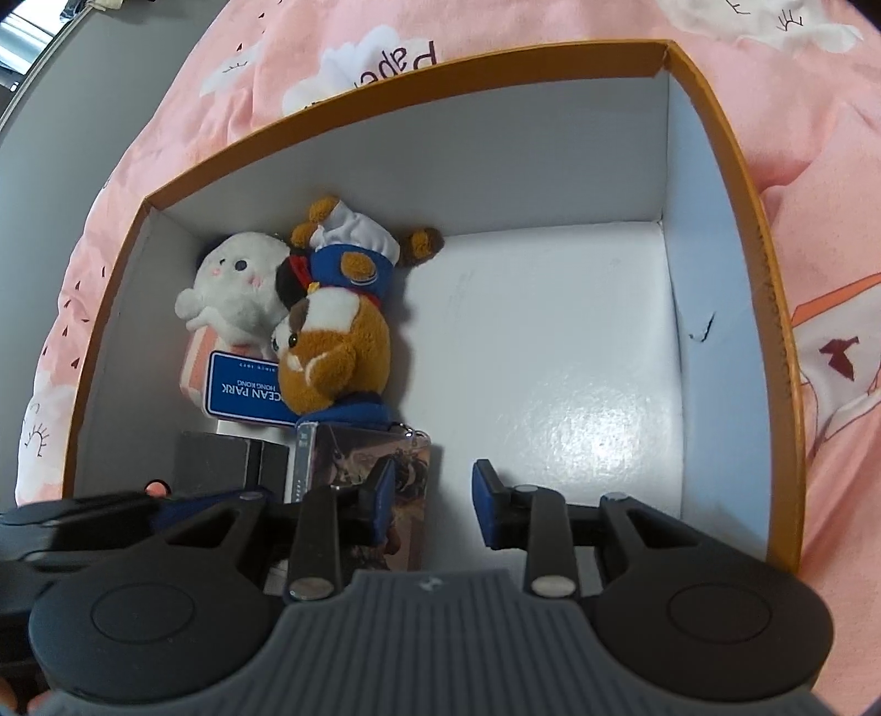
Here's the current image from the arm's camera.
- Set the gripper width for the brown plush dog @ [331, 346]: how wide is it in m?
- ~0.055 metres.
